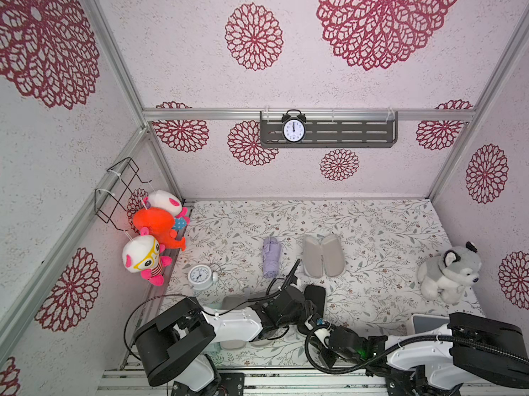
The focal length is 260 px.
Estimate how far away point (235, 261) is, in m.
1.033
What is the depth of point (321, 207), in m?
1.220
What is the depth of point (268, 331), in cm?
64.9
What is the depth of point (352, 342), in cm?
62.5
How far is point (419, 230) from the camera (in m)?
1.129
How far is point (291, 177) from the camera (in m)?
1.198
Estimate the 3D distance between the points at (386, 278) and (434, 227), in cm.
35.9
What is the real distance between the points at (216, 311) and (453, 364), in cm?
43.8
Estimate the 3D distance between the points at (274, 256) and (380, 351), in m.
0.496
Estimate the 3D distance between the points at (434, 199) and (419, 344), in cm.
90.7
